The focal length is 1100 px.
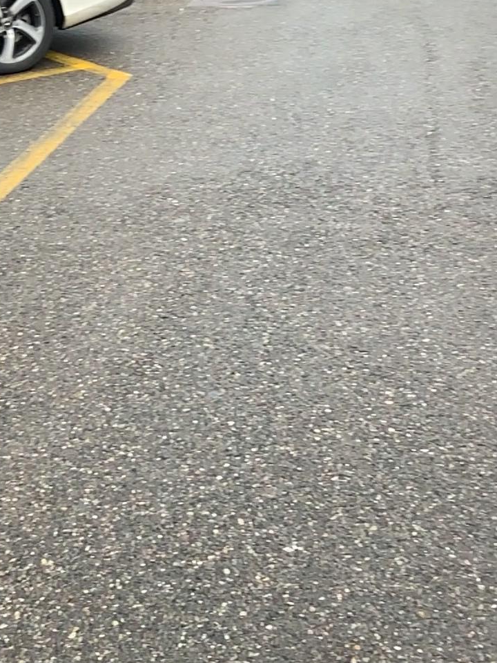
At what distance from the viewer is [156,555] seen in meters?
2.55

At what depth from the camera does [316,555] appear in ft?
8.35

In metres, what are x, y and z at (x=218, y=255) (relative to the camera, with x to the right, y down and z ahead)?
(-0.11, -0.29, 4.18)

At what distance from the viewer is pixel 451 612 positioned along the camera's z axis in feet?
7.78

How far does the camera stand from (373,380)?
3.29 m

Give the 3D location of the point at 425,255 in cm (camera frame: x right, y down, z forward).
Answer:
(65, -28, 411)

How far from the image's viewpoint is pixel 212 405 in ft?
10.4

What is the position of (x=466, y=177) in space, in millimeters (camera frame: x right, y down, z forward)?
(937, -663, 4802)

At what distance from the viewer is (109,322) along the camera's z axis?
3671 mm

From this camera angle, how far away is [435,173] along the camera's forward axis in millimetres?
4868

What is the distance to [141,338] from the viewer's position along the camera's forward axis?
356 cm

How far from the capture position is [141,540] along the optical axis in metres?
2.60
